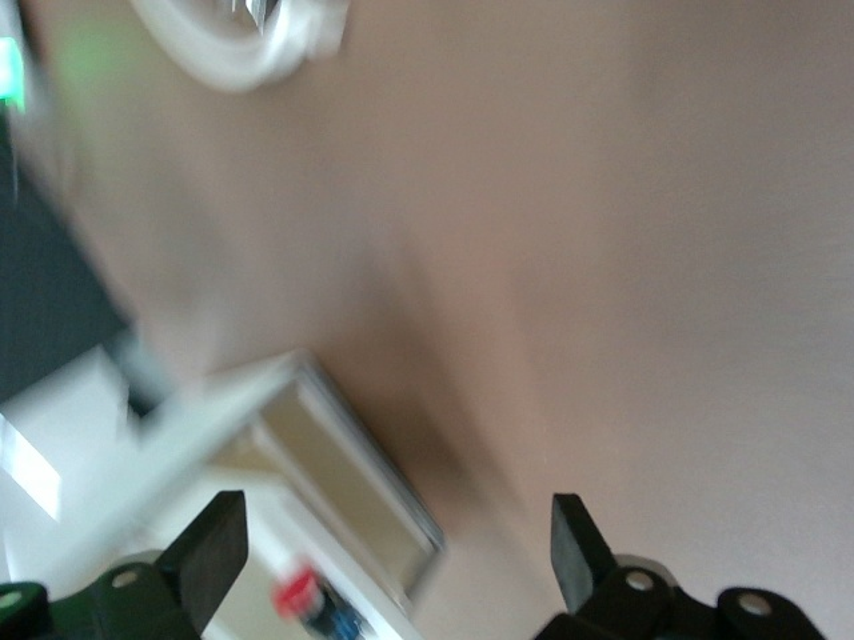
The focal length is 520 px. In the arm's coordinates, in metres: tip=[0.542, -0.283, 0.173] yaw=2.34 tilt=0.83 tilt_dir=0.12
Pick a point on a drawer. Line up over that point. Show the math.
Drawer: pixel (334, 480)
Where the gripper would land: (596, 252)
Error right in the picture: about -0.202 m
Error up in the picture: about -0.324 m
Picture right, in the arm's axes = (cos(yaw), sin(yaw)) = (cos(2.34), sin(2.34)) = (-0.696, 0.718)
Picture up, in the arm's axes = (-sin(yaw), cos(yaw)) = (-0.718, -0.696)
Move = error right * picture right + error up * picture up = -0.202 * (-0.696, 0.718) + (-0.324) * (-0.718, -0.696) = (0.373, 0.080) m
Goal = tip + move = (0.542, -0.283) + (0.373, 0.080) = (0.915, -0.203) m
Length of the move = sqrt(0.373^2 + 0.080^2) = 0.381 m
Lined up already (within 0.02 m)? 0.381 >= 0.02, so no
